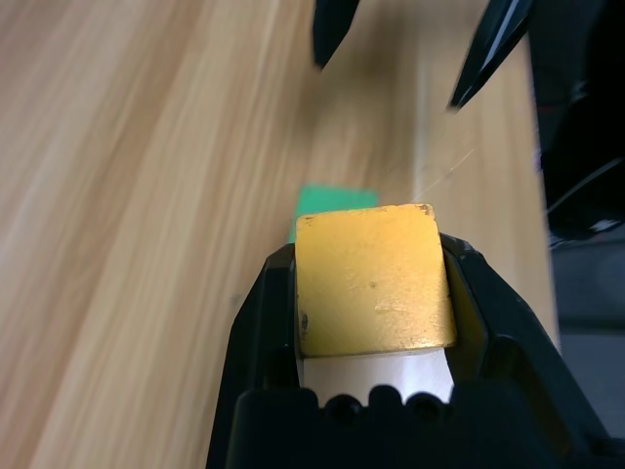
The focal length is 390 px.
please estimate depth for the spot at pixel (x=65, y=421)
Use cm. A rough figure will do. It's about 24 centimeters away.
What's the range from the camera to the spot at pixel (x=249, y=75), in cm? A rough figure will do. About 34 centimeters from the camera.
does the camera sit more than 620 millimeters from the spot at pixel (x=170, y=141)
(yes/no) No.
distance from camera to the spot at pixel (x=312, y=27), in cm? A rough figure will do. 21 centimeters.
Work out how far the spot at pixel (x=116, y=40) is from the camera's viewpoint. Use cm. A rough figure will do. Looks like 36 centimeters.
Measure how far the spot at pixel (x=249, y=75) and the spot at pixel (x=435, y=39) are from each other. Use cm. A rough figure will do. Best guess: 17 centimeters.
